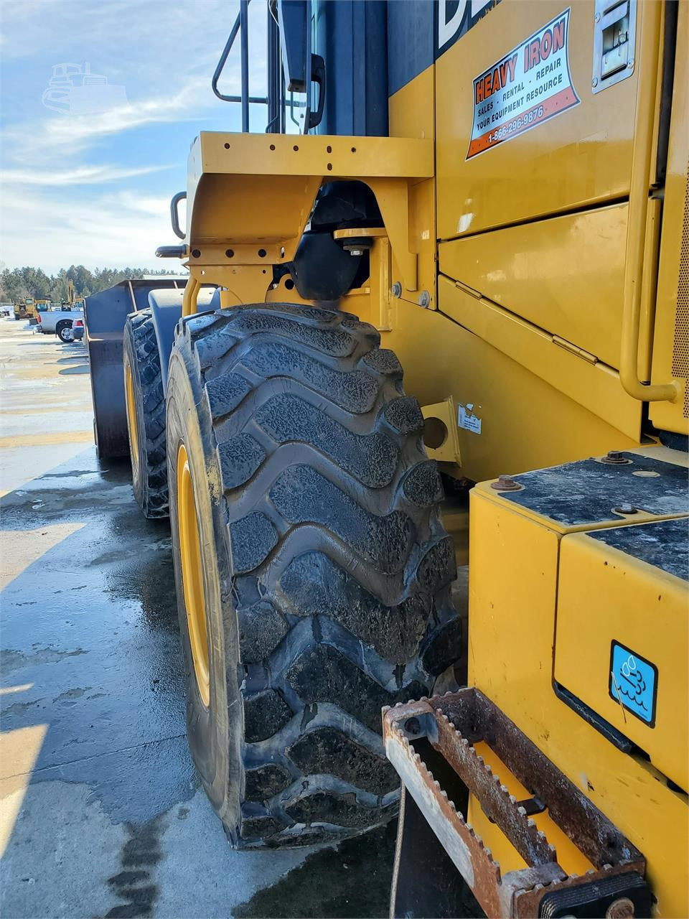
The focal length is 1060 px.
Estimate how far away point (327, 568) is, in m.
2.55
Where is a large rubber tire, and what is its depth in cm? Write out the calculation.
Position in the image: (303, 565)
Edges: (292, 304), (314, 841)
Apparent span = √((314 - 292)² + (841 - 304)²) = 537 px
True span ≈ 132.1 cm
Depth = focal length · true span / apparent span = 1060 · 132.1 / 537 = 260.8 cm
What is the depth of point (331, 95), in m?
3.71
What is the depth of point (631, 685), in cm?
185.8
